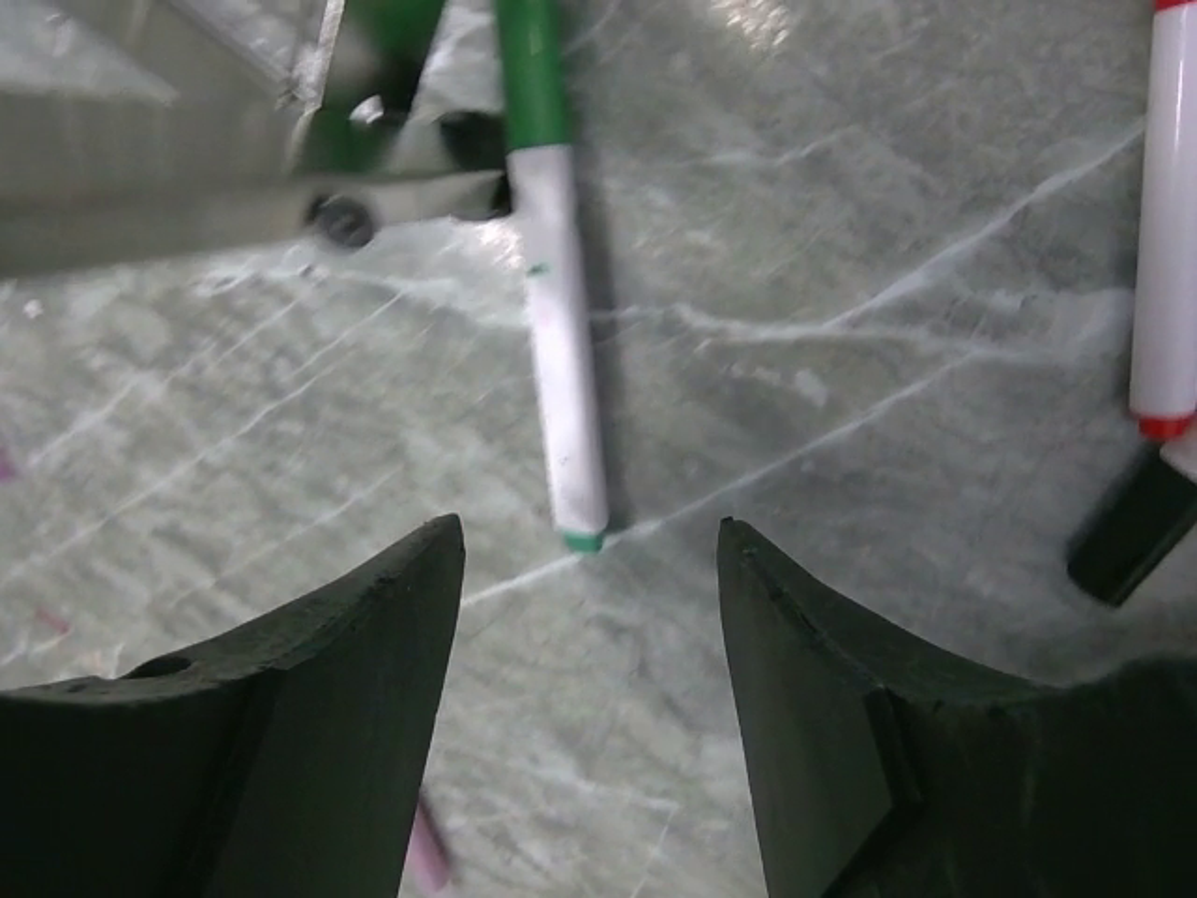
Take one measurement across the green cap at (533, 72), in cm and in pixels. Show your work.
Real size ≈ 1.1 cm
Edges: (503, 75), (561, 70)
Size in pixels = sqrt((561 - 503)^2 + (75 - 70)^2) = 58 px
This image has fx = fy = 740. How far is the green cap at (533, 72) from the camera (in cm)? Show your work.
Depth = focal length * real size / size in pixels = 740 * 1.1 / 58 = 14.0 cm
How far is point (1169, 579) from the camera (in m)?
0.149
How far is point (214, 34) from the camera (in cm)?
17.0
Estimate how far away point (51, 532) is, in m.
0.260
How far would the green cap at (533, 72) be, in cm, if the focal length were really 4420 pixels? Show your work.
Depth = focal length * real size / size in pixels = 4420 * 1.1 / 58 = 83.8 cm
